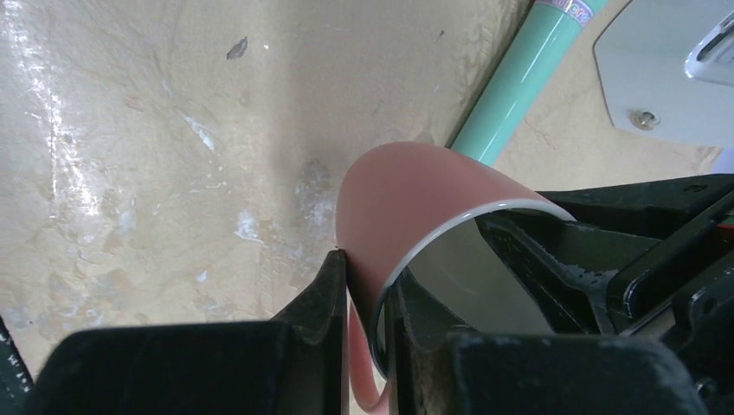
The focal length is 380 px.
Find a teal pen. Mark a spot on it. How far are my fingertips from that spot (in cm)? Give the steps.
Where the fingertips would meet: at (369, 279), depth: about 14.8 cm
Teal pen: at (556, 21), depth: about 22.9 cm
Ahead = object depth - fingertip depth = 22.9 - 14.8 = 8.1 cm
Right of the fingertips: about 11.4 cm
Down from the fingertips: about -14.4 cm
Straight-line distance = sqrt(ahead^2 + right^2 + down^2) = sqrt(8.1^2 + 11.4^2 + (-14.4)^2) = 20.1 cm
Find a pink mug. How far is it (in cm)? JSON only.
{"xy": [416, 189], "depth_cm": 11.9}
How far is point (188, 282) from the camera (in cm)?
25.4
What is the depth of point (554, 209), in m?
0.11
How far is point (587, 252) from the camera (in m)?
0.10
